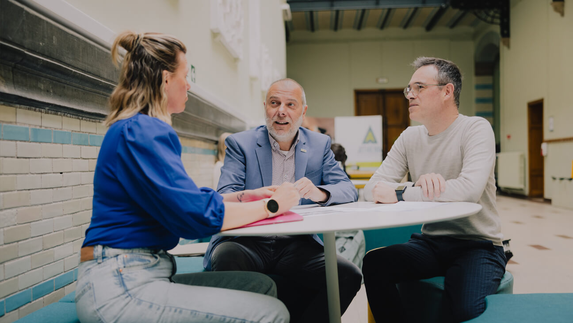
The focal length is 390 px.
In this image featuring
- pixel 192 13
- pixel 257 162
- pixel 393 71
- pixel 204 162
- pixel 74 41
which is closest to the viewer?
pixel 74 41

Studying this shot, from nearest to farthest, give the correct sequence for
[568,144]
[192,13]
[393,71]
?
[192,13]
[568,144]
[393,71]

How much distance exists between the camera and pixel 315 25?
43.4 ft

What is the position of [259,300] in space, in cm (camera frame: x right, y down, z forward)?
(-7, 37, 104)

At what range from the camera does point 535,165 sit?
9.28 m

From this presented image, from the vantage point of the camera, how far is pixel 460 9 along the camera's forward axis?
10516 millimetres

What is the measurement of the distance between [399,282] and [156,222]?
112 cm

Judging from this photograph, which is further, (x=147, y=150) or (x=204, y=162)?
(x=204, y=162)

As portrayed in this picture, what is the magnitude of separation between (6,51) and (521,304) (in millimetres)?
1804

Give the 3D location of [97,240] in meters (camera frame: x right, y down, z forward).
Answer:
(-0.49, 0.21, 1.01)

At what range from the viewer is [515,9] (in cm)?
975

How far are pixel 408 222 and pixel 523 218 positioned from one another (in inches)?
244

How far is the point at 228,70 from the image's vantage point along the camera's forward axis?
494cm

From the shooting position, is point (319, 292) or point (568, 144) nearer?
point (319, 292)

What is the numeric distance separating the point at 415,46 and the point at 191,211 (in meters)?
14.0

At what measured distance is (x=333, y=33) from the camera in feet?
45.0

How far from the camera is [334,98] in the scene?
13711 mm

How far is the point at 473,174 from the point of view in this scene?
157cm

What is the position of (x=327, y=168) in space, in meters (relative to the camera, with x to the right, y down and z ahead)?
(0.22, 0.04, 2.02)

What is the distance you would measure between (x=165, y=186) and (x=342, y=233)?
227 centimetres

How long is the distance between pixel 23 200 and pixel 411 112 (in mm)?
1693

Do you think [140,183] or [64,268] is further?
[64,268]

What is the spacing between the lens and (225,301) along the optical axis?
101 centimetres
